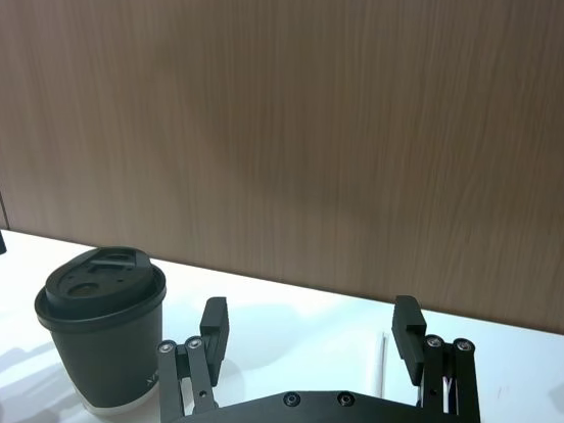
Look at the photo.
Of the surface at (381, 337) and the surface at (162, 246), the lower depth value goes to the surface at (381, 337).
Along the camera's viewing axis, the surface at (290, 179) is 43 centimeters out.
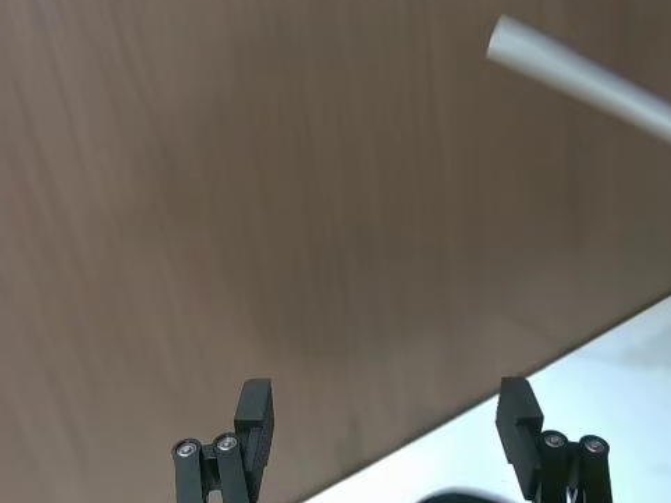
Of the surface at (0, 297) and the surface at (503, 31), the lower depth value goes to the surface at (0, 297).
Along the camera's viewing axis, the surface at (177, 67) is 34 centimeters out.
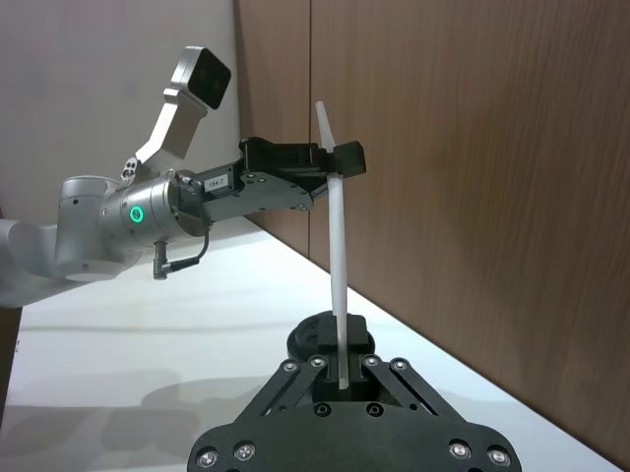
Of the surface at (295, 297) and the surface at (46, 116), the lower depth value goes to the surface at (295, 297).
Along the camera's viewing axis, the surface at (133, 313) is 62 centimeters out.
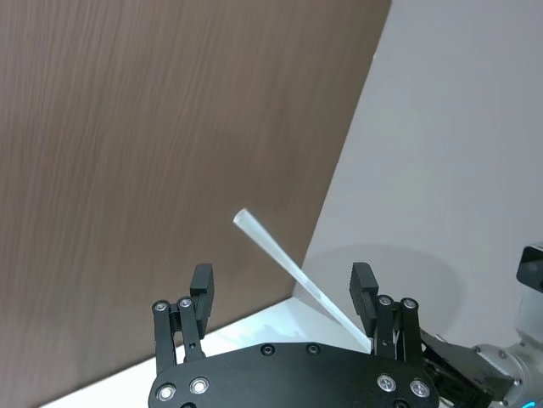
Of the surface at (504, 254) and the surface at (182, 250), the lower depth value goes to the surface at (182, 250).
Along the camera's viewing axis, the surface at (409, 217) is 68 centimeters out.
